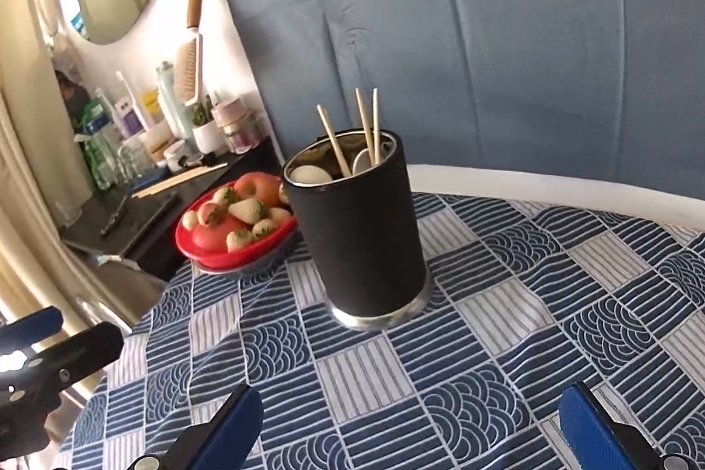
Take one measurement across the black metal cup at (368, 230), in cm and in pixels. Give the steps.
True size ≈ 9.7 cm
Edge pixels: (307, 243), (416, 220)
Apparent size = √((416 − 307)² + (243 − 220)²) = 111 px
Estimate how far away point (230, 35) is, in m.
0.490
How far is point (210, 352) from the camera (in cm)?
37.7
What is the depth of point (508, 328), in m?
0.337
